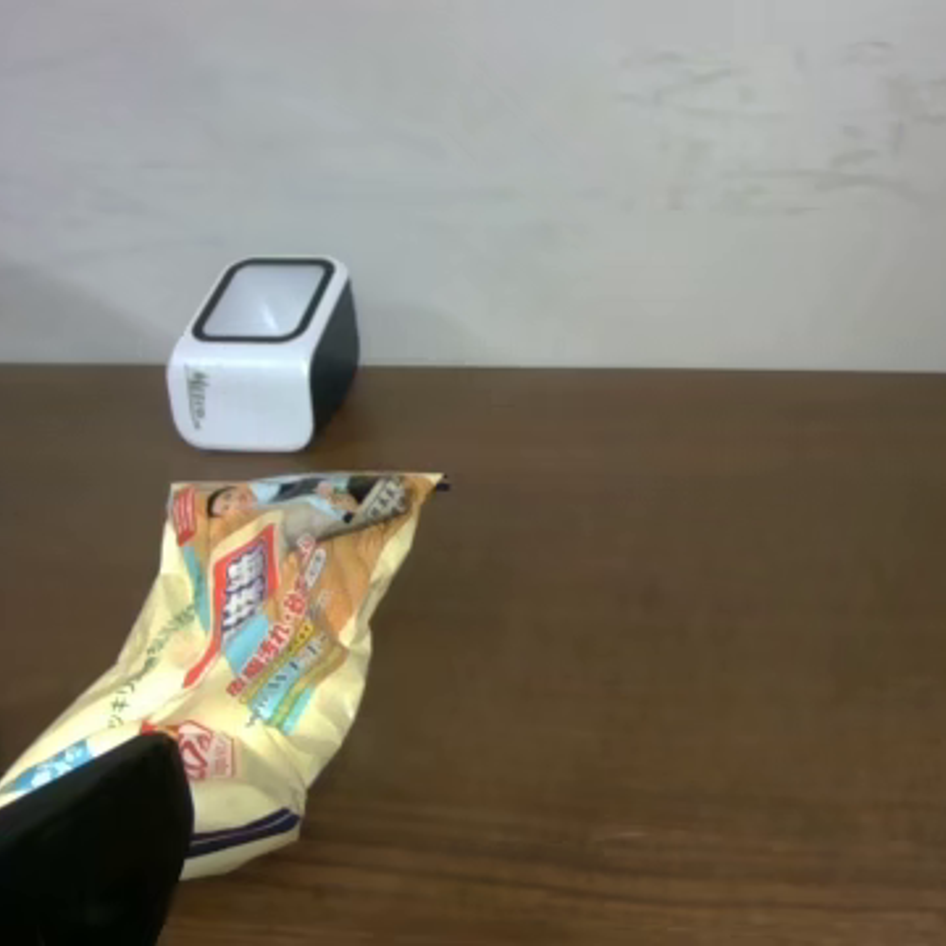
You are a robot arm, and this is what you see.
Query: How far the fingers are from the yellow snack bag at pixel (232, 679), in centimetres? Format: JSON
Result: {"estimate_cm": 25.5}
